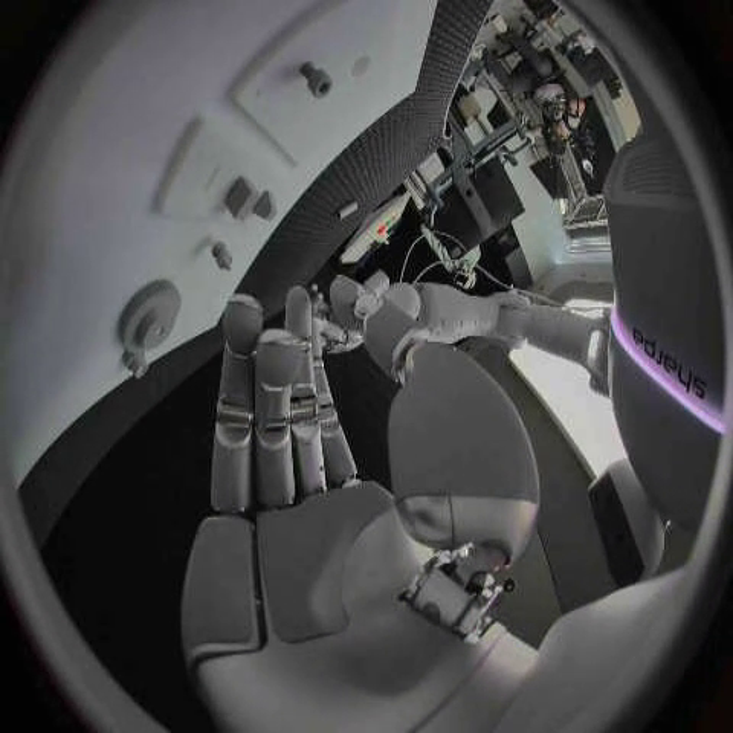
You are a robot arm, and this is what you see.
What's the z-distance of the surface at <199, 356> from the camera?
30.6 cm

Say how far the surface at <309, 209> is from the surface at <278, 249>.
6.9 cm

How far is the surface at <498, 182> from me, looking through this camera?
79.1 cm

